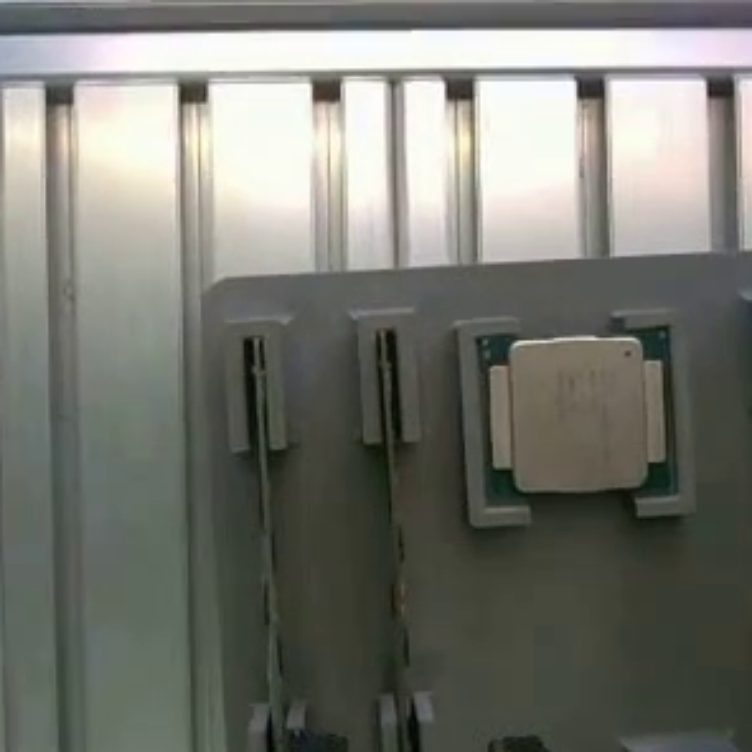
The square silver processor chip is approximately 38 mm in width.
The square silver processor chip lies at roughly 280 mm from the camera.
